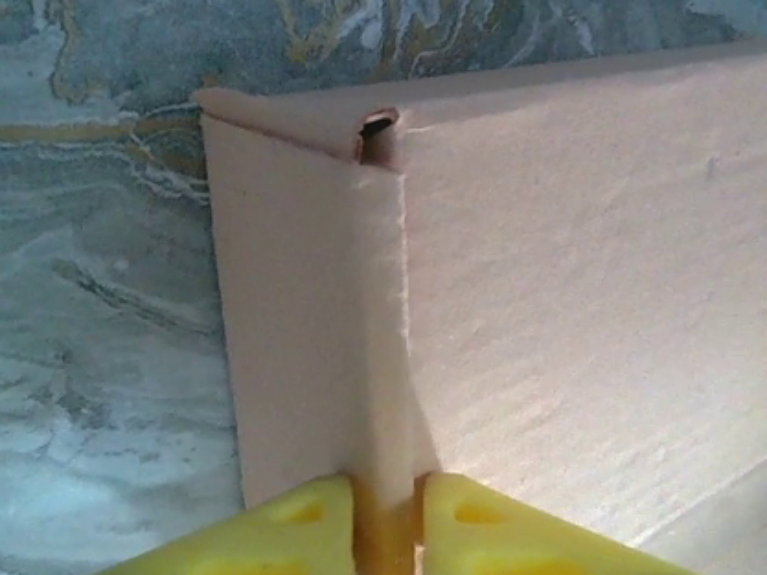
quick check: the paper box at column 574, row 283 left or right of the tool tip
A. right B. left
A. right
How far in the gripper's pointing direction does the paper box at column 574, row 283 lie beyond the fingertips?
1.8 centimeters
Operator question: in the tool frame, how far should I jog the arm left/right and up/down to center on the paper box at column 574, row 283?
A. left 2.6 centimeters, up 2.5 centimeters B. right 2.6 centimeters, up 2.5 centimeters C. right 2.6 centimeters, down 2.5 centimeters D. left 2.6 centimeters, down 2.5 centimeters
B. right 2.6 centimeters, up 2.5 centimeters
